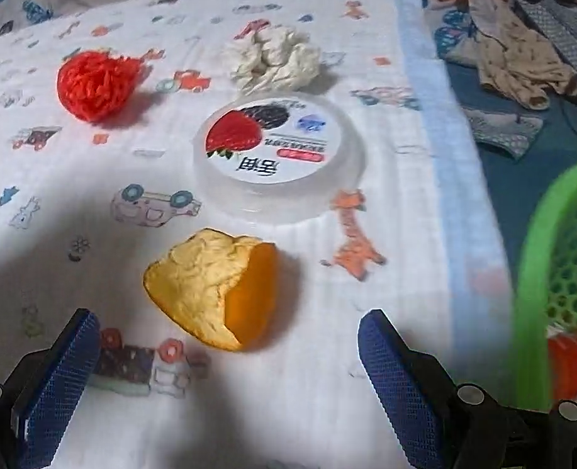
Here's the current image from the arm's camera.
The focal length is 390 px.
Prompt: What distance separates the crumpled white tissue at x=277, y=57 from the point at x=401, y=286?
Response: about 15.9cm

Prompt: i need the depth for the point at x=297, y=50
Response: about 23.3cm

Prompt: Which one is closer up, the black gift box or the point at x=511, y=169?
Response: This photo doesn't show any black gift box.

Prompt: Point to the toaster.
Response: I'd need a view that shows the toaster, and this one doesn't.

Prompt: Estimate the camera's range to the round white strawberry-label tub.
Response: about 19.1cm

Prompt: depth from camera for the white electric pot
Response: I can't see the white electric pot here.

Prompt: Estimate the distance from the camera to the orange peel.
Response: about 13.8cm

